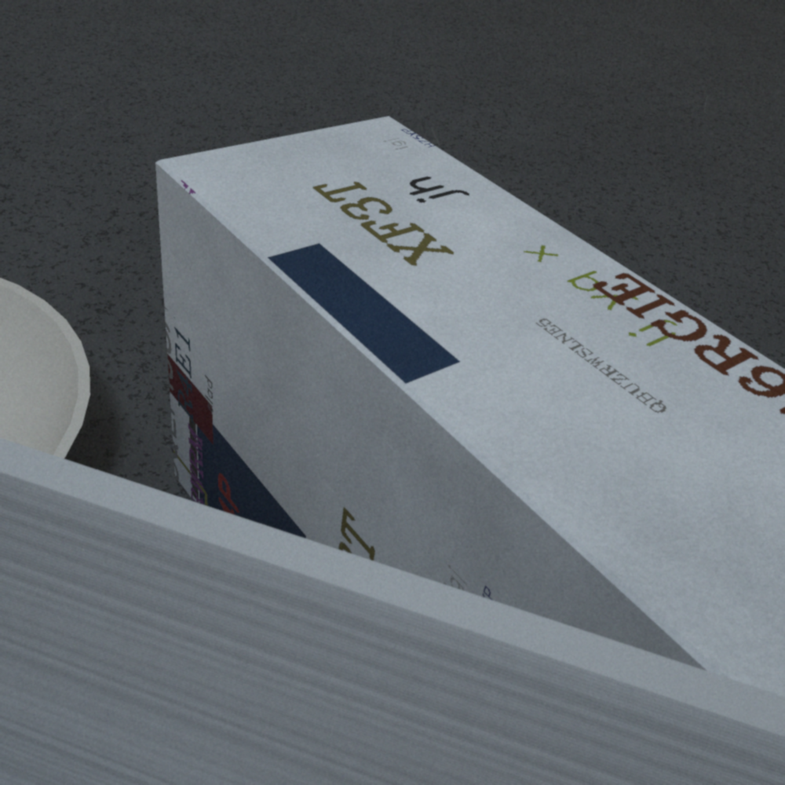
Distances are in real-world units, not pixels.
How far is pixel 766,547 from pixel 160,299? Tell me briefly.
Answer: As the crow flies, pixel 766,547 to pixel 160,299 is 25.6 cm.
Depth check: which is nearer the camera, pixel 528,411 or pixel 542,672? Use a full sentence.
Answer: Of pixel 528,411 and pixel 542,672, the lower depth value goes to pixel 542,672.
Given pixel 160,299 and pixel 373,741, return the one closer to the camera. Use a full sentence.
Answer: Of pixel 160,299 and pixel 373,741, the shallower in depth is pixel 373,741.
Identify whichever of pixel 635,3 and pixel 766,547 lies farther from the camera. Use a full sentence.
Answer: As for pixel 635,3 and pixel 766,547, the farther away is pixel 635,3.
Estimate depth: pixel 643,404. Tell me briefly.
Answer: Pixel 643,404 has a depth from the camera of 14.8 cm.
Can you estimate how far pixel 635,3 is from pixel 373,741? Tell me briefly.
Answer: The Euclidean distance from pixel 373,741 to pixel 635,3 measures 75.9 cm.
